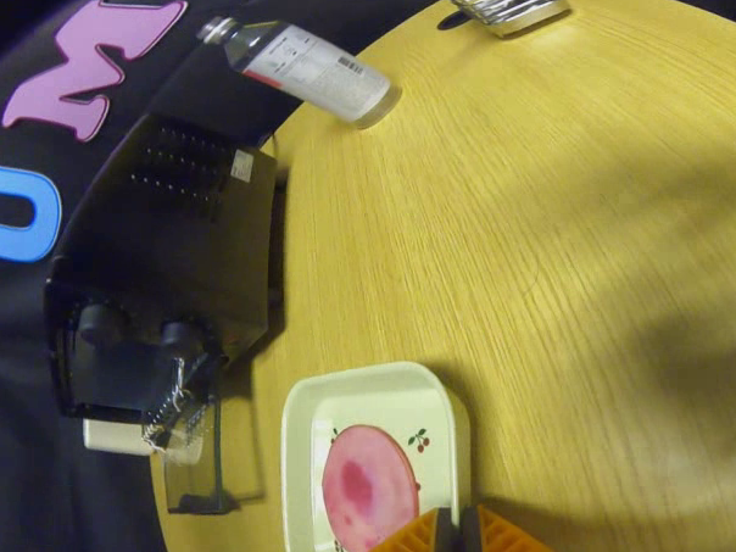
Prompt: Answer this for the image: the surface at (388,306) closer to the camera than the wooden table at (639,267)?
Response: no

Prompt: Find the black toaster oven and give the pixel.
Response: (169,267)

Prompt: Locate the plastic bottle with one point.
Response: (310,70)

